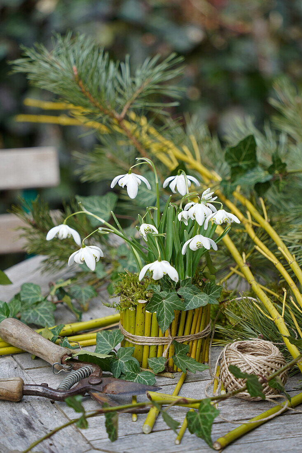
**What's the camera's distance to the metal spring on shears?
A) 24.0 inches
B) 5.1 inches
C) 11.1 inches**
A)

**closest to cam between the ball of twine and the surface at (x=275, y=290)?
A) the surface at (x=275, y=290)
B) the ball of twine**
B)

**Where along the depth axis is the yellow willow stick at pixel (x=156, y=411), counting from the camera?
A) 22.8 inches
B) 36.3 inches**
A)

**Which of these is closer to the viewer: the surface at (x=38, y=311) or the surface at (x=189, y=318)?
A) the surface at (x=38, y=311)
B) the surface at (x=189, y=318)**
B)

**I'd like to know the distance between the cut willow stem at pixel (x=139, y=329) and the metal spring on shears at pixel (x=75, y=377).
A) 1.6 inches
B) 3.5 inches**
B)

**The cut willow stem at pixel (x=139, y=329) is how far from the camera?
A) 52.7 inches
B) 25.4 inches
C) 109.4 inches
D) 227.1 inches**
B)

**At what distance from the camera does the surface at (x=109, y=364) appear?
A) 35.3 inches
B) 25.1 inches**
B)

